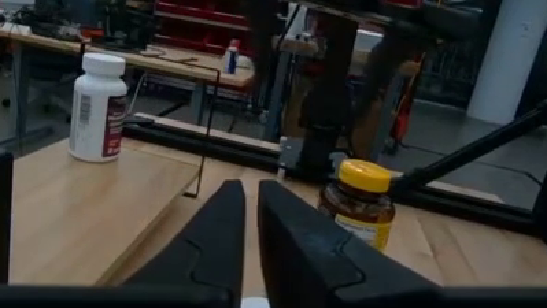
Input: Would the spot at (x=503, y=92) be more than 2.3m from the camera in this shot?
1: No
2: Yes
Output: 2
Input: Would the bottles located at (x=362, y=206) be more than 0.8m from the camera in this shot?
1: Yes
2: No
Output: 2
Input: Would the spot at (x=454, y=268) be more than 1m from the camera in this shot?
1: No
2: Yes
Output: 1
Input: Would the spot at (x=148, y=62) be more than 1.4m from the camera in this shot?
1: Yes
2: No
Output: 1
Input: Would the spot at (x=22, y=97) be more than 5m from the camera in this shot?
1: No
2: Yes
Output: 1
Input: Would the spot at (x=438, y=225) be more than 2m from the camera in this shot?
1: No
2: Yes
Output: 1
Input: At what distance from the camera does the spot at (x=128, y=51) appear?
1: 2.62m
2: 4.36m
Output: 1
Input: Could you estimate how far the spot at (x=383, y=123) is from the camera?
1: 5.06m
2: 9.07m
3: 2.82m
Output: 3
